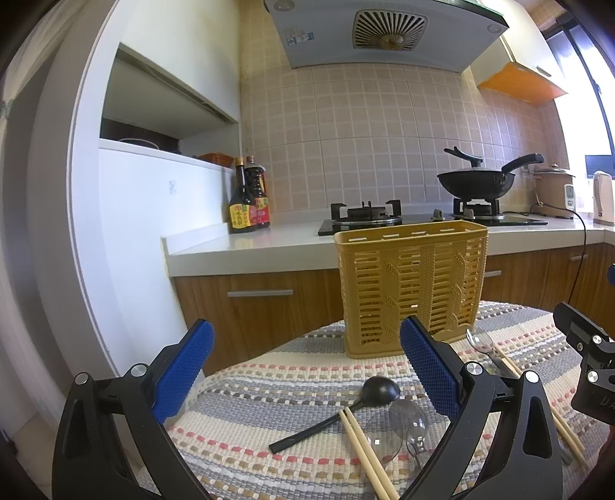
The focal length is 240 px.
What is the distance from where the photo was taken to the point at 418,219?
0.673m

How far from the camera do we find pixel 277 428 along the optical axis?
0.178 meters

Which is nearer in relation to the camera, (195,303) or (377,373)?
(377,373)

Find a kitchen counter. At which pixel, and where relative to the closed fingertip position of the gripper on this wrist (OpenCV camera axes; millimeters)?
(246, 246), offset (-126, -52, 352)

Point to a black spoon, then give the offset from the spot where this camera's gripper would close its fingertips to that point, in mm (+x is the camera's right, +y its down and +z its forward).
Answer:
[380,391], offset (72, 98, 65)

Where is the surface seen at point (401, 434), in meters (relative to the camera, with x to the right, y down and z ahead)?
(0.082, 0.155, 0.149)

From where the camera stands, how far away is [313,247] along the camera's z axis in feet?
1.431

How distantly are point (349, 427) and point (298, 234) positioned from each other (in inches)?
18.98

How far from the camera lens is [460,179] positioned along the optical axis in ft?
2.027

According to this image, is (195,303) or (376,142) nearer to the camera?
(195,303)

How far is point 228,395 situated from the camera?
8.69 inches

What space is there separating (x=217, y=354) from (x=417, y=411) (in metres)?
0.514

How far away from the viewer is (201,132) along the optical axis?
0.954 meters

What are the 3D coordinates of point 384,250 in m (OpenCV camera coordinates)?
(0.077, -0.005, 0.228)

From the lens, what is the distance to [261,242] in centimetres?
53.6

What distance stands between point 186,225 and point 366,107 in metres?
0.886

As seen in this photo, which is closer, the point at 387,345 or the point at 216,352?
the point at 387,345

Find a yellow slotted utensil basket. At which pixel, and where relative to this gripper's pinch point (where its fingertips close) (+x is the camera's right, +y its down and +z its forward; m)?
(411, 285), offset (0.113, -0.002, 0.106)

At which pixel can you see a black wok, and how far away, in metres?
(477, 181), 0.575 metres

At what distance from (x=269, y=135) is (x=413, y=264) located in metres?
0.957

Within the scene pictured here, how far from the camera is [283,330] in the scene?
49.8 cm

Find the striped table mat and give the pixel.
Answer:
[292, 389]

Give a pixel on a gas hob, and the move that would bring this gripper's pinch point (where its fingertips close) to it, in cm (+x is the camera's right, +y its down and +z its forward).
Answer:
(365, 219), offset (17.3, -13.9, 55.0)
